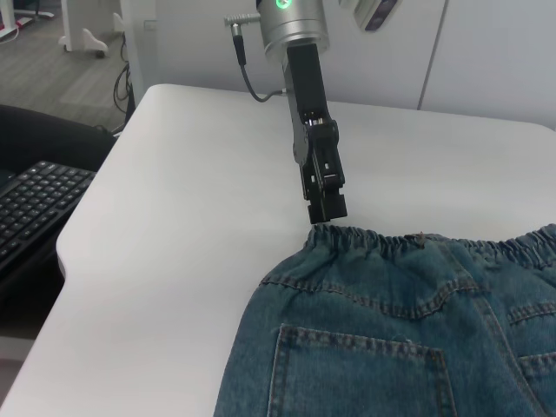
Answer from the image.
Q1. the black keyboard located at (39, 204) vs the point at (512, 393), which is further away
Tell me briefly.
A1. That's the black keyboard located at (39, 204).

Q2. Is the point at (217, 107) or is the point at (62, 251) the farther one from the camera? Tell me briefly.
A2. The point at (217, 107), I'd say.

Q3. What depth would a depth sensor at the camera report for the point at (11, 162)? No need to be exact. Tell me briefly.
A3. 37 inches, roughly.

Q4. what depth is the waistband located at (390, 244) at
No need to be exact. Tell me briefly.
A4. That's 18 inches.

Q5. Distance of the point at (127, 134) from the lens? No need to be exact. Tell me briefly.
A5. It's roughly 25 inches from the lens.

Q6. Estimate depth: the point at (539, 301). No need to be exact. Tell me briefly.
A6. The depth is 16 inches.

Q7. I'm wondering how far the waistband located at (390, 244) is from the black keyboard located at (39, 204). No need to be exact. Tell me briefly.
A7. Somewhere around 19 inches.

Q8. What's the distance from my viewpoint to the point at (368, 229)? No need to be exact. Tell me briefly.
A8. That's 20 inches.

